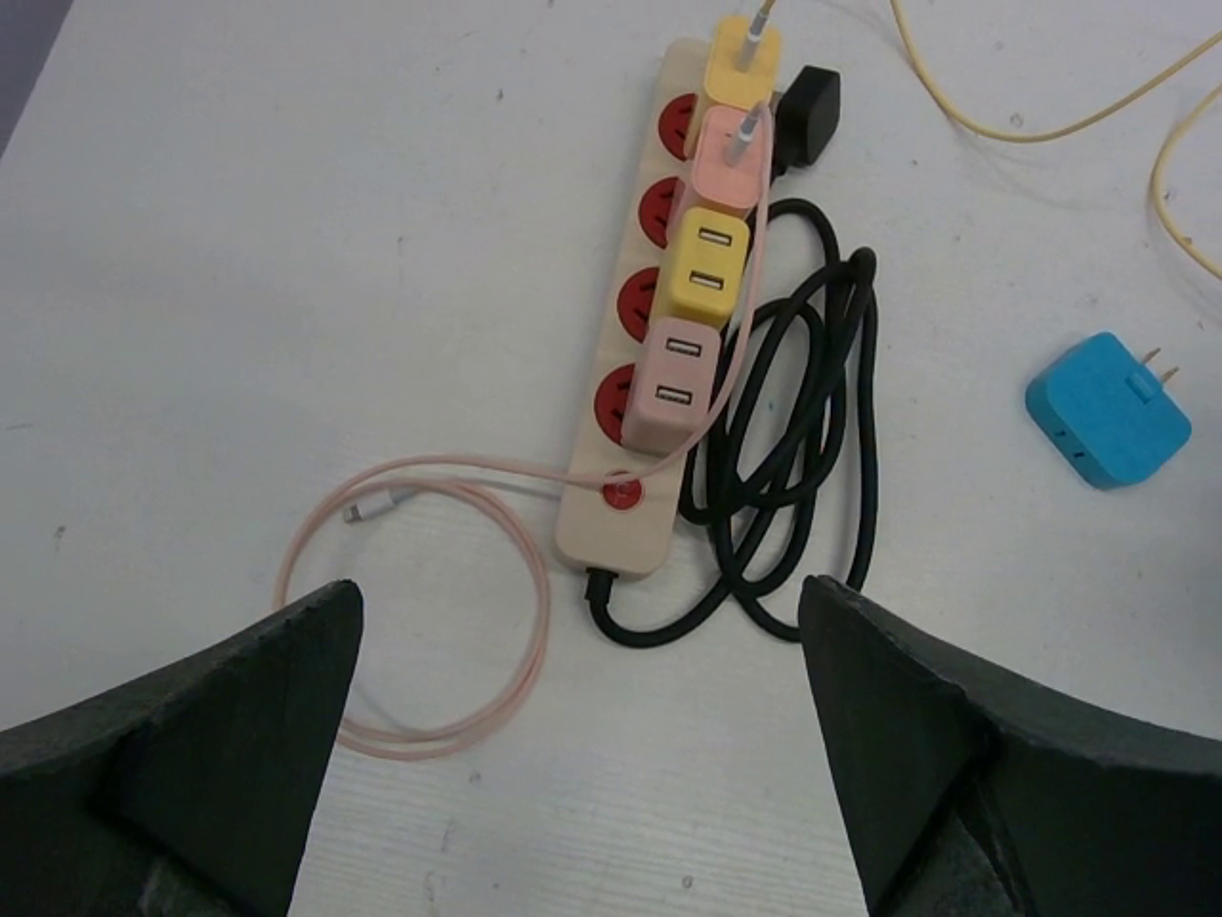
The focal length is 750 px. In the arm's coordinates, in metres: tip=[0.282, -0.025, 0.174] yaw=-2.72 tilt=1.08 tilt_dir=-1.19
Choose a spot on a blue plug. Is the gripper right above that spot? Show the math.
Blue plug: pixel (1096, 402)
Where the gripper would land: (564, 617)
Offset right in the image ≈ 0.240 m
Offset up in the image ≈ 0.096 m
Image right, in the arm's axes = (cos(yaw), sin(yaw)) = (cos(-2.72), sin(-2.72)) = (-0.912, -0.409)
Image up, in the arm's axes = (-sin(yaw), cos(yaw)) = (0.409, -0.912)
Move = offset right × image right + offset up × image up = 0.240 × (-0.912, -0.409) + 0.096 × (0.409, -0.912) = (-0.180, -0.186) m
New position = tip + move = (0.282, -0.025) + (-0.180, -0.186) = (0.102, -0.211) m
Distance to move = √((-0.180)² + (-0.186)²) = 0.259 m
Lined up (within 0.02 m)? 0.259 ≥ 0.02, so no
